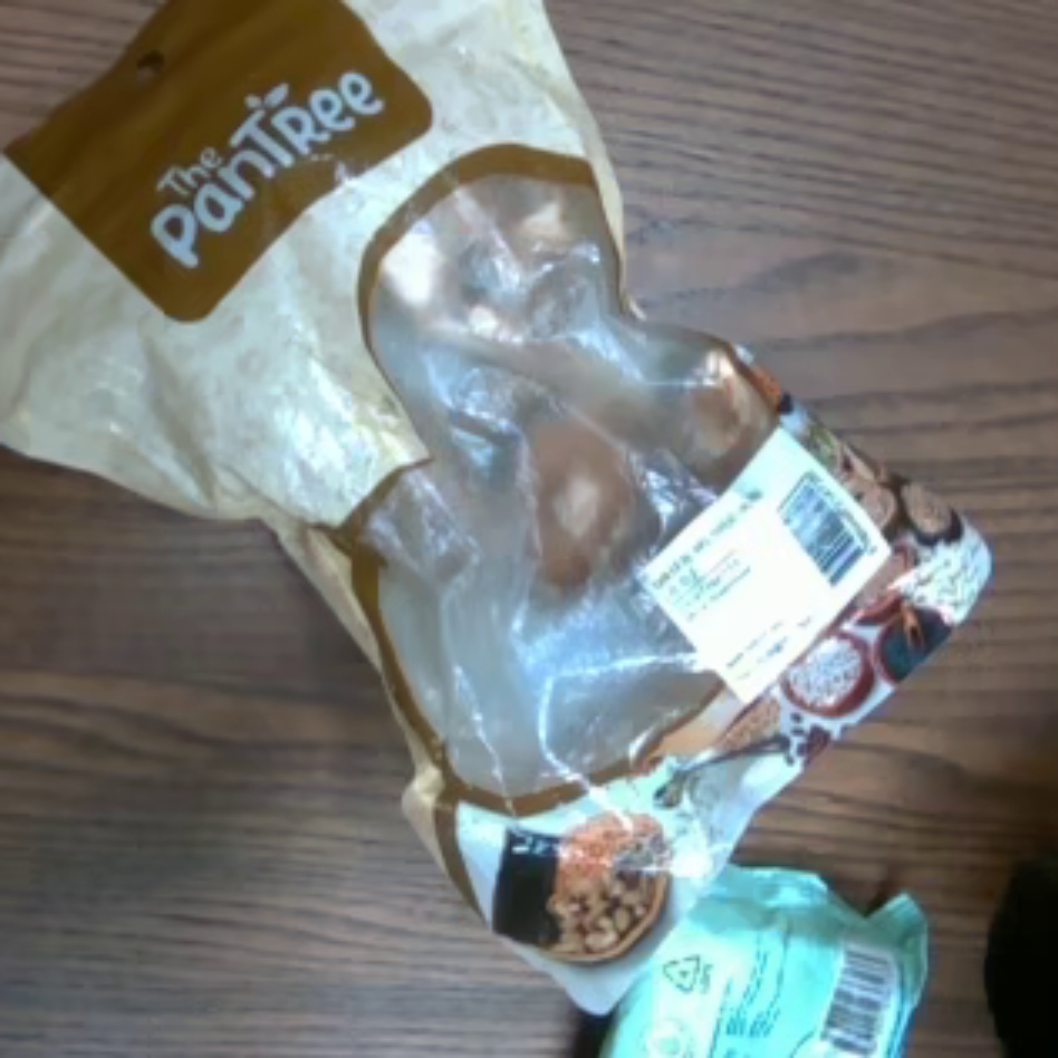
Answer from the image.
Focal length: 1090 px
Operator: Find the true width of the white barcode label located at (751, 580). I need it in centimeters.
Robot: about 4.6 centimeters
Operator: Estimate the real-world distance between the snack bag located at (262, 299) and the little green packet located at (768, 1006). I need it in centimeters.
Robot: about 19.9 centimeters
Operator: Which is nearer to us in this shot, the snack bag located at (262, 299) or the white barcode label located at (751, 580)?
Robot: the snack bag
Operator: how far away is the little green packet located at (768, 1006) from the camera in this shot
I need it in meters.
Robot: about 0.258 meters
